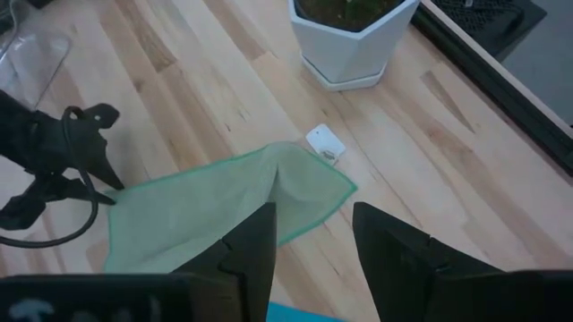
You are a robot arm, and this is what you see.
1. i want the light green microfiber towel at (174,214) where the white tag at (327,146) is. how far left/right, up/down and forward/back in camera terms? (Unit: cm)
21.5 cm to the right, 9.5 cm up, 1.1 cm back
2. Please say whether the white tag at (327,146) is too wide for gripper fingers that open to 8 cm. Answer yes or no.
No
